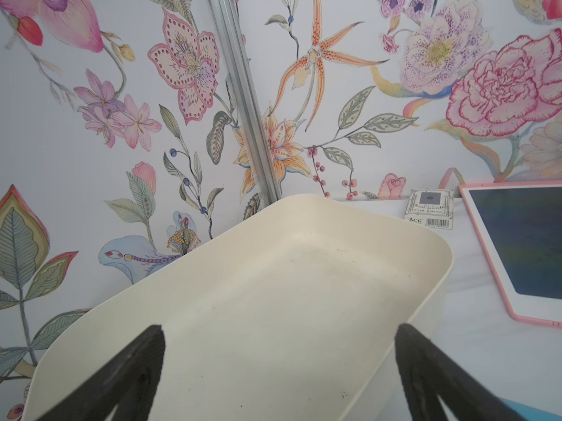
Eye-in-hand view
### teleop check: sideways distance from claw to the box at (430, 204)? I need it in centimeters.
About 24.5 centimeters right, I think.

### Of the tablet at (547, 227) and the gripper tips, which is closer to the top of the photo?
The tablet at (547, 227) is closer to the top edge than the gripper tips.

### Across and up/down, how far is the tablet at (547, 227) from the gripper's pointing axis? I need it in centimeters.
Shift 34.6 centimeters right and 7.3 centimeters down.

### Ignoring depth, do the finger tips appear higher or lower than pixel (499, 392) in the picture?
In the picture, the finger tips appear higher than pixel (499, 392).

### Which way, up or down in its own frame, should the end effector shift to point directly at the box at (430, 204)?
Move down.

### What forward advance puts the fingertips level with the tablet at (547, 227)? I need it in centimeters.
Roughly 19.9 centimeters ahead of the tips.

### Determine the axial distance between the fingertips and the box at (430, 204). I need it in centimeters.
28.4 centimeters from the fingertips.

